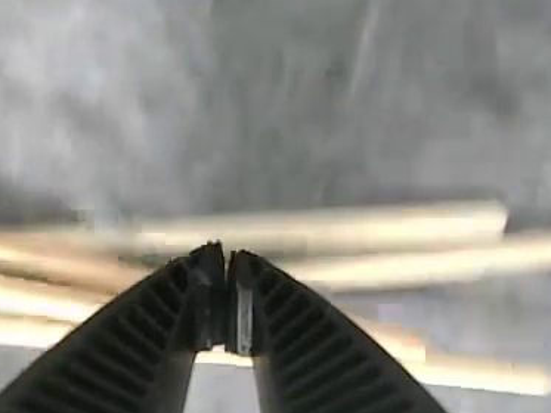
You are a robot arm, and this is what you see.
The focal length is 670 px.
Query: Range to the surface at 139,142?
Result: About 13cm.
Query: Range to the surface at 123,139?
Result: About 13cm.
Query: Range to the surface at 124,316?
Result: About 11cm.
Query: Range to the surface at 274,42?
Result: About 12cm.
